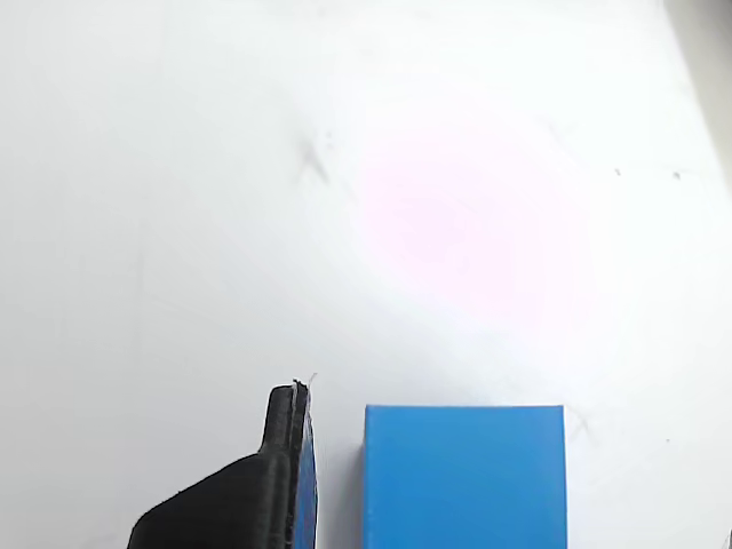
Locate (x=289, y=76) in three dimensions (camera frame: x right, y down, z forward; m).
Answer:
(-0.041, -0.085, 0.322)

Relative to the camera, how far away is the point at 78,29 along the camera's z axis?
326 millimetres

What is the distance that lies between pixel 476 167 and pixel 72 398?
0.179 meters

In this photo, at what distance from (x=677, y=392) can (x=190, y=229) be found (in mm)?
194

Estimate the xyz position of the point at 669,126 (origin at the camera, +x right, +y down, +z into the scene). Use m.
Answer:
(0.128, -0.069, 0.330)

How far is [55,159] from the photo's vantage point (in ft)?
0.973

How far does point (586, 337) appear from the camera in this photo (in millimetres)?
285

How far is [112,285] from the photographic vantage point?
27.7 centimetres

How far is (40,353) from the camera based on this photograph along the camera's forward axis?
263 mm

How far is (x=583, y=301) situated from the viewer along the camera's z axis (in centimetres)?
29.1

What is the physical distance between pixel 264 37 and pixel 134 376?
16.0 cm

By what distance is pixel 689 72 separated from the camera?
1.133ft

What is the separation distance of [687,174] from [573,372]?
110mm

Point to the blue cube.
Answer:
[466, 474]

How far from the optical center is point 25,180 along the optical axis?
0.958 feet
